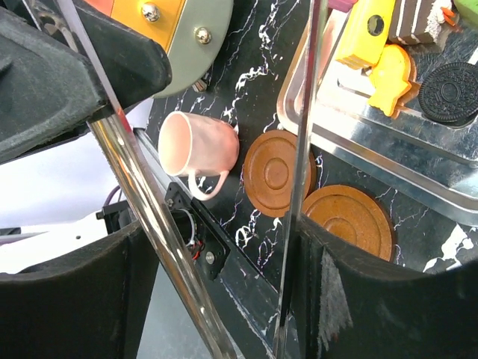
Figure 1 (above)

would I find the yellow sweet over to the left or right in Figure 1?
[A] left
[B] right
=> B
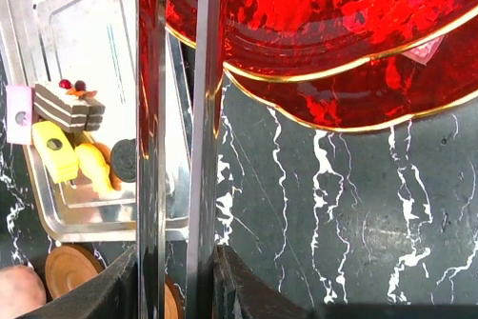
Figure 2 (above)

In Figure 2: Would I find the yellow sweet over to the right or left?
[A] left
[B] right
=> A
